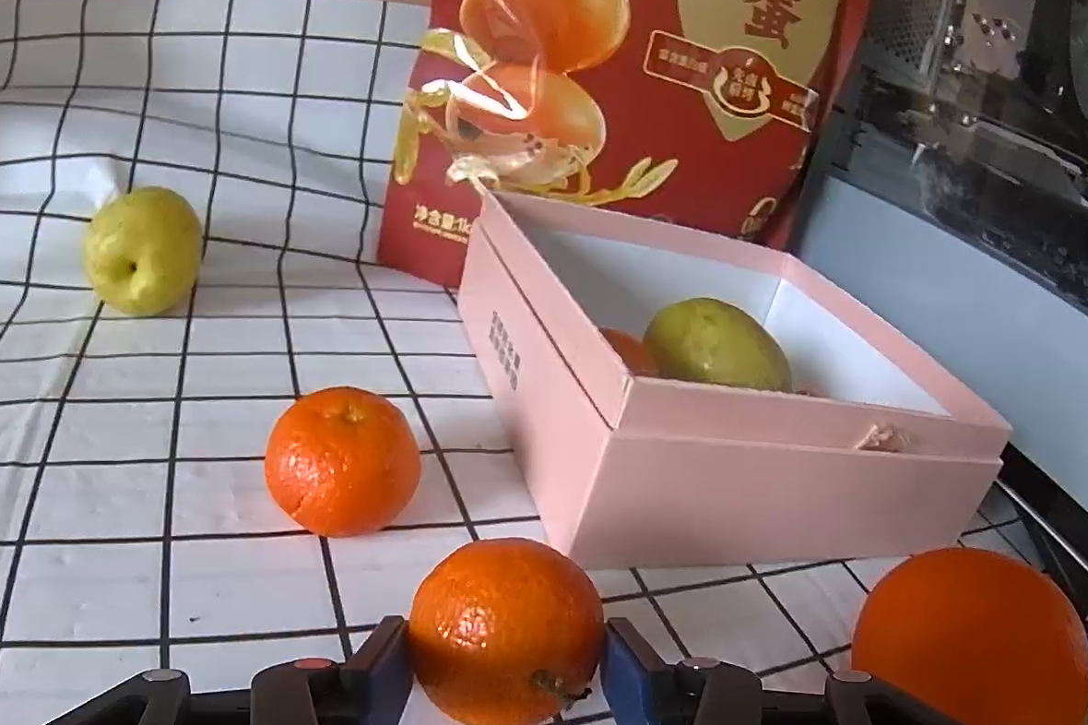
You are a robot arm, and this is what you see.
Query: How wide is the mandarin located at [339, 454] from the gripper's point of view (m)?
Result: About 0.045 m across.
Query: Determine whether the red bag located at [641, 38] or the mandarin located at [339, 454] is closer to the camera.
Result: the mandarin
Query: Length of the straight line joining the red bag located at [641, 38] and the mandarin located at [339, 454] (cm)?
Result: Estimated: 27.9 cm.
